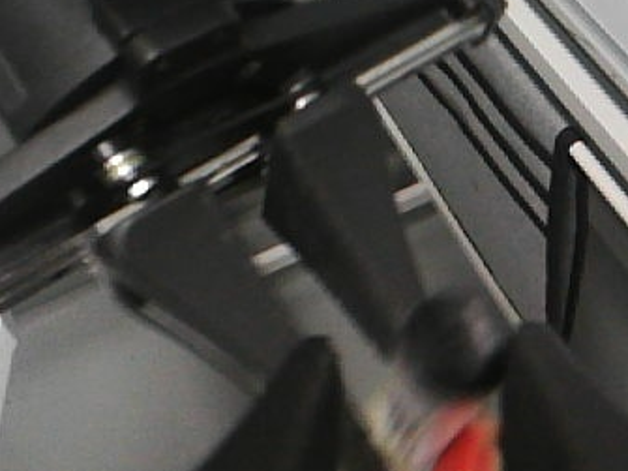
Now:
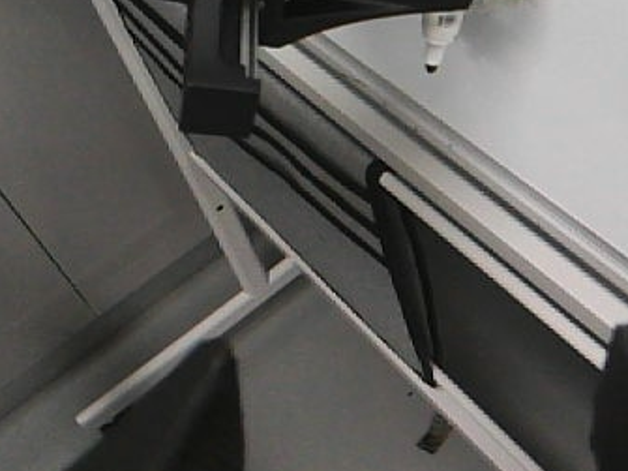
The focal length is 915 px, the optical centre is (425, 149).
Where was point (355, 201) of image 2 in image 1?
[530, 160]
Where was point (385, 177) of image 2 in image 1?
[577, 146]
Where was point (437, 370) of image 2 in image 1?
hidden
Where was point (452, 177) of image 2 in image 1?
out of view
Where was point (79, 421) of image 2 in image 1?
hidden
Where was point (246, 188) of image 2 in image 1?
[404, 113]
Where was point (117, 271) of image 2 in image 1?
hidden
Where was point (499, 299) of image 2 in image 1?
out of view
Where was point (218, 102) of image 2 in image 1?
moved
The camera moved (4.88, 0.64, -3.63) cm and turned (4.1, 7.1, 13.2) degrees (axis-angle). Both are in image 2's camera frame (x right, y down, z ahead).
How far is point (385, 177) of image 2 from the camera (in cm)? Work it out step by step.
Same point in image 1: (577, 146)
Lens distortion: small
Corrected for the turn = (577, 146) rotated by (-4.1, -7.1, -13.2) degrees = (466, 189)
Parallax in x = 466 - 385 = 81 px
Pixels from centre = 466 - 425 = 41 px
Depth = (focal length * move right - pixels from centre * move ahead) / parallax = (915 * 4.88 - 41 * (-3.63)) / 81 = (4465.2 - (-148.83)) / 81 = 4614.03 / 81 = 57.0 cm
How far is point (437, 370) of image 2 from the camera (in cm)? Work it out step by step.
Same point in image 1: hidden, so can't triangulate
Depth by eye: about 78.1 cm
